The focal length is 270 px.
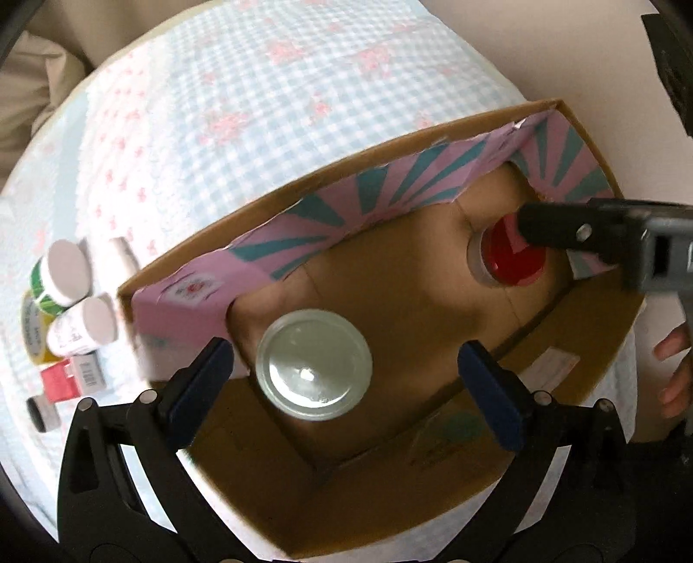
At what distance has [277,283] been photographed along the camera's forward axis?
7.22 inches

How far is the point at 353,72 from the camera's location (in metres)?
0.225

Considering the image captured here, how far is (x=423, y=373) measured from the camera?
0.179 meters

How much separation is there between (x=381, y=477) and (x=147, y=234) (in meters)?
0.263

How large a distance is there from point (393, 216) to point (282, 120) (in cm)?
13.6

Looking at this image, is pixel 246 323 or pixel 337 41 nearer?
pixel 246 323

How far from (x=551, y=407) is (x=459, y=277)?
143mm

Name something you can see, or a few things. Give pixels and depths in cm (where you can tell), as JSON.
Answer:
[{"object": "small red box", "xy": [65, 377]}, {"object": "yellow tape roll", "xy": [33, 321]}, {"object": "pale green lid", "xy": [314, 365]}, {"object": "red-lidded jar", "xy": [513, 260], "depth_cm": 13.9}, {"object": "cloth", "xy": [260, 87], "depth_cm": 21.7}, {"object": "cardboard box", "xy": [390, 511]}]

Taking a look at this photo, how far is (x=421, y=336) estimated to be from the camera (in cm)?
18.4

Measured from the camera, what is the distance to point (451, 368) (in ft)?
0.589

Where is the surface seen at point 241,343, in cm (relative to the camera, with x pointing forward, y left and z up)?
(17.4, 7.4, -5.3)

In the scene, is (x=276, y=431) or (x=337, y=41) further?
(x=337, y=41)

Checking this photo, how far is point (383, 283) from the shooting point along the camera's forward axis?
0.618ft

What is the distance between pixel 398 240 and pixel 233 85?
24.0 centimetres

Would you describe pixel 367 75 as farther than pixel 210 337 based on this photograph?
Yes

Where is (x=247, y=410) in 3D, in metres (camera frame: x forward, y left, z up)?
(0.143, 0.062, -0.090)

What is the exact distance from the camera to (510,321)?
18.7cm

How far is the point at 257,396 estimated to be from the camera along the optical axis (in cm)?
16.4
